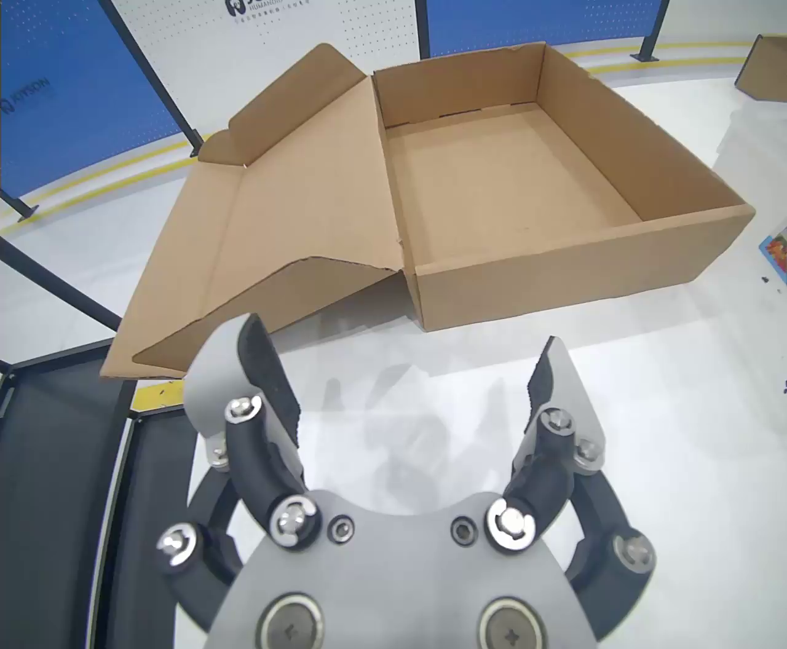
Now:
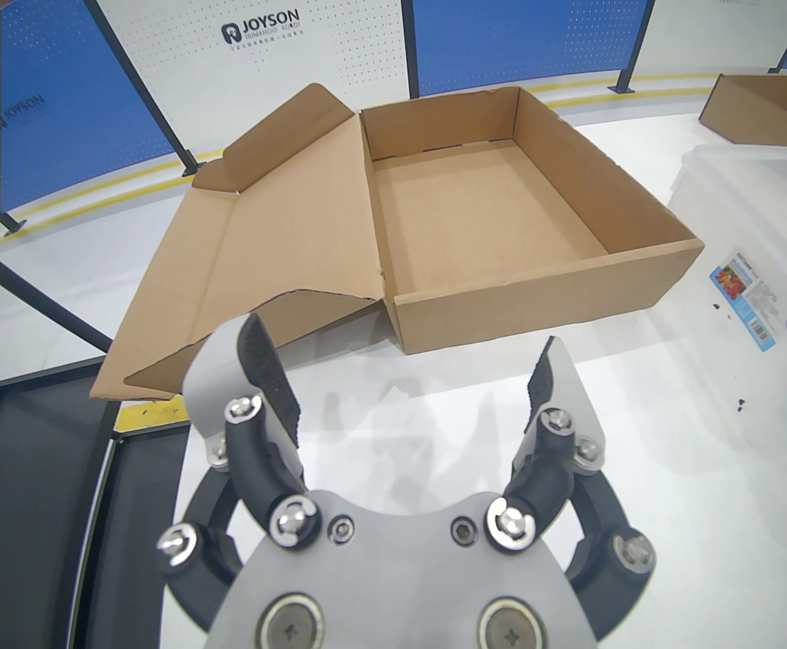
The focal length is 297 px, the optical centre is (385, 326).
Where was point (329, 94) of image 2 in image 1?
[339, 55]
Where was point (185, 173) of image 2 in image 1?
[193, 153]
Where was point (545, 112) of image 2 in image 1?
[573, 70]
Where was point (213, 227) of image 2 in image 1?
[220, 203]
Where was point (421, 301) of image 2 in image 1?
[443, 272]
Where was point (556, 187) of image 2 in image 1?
[585, 152]
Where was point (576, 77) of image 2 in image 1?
[598, 44]
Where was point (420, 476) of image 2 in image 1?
[440, 459]
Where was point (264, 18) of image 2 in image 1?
out of view
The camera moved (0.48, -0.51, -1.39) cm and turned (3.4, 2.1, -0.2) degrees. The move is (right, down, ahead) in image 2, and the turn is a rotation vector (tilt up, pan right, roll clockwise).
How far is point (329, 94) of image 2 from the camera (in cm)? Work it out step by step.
Match in image 1: (339, 55)
Lens distortion: too large to triangulate
Estimated depth: about 33.1 cm
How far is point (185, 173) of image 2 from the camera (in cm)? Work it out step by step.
Match in image 1: (193, 153)
Lens distortion: too large to triangulate
Estimated depth: about 167.6 cm
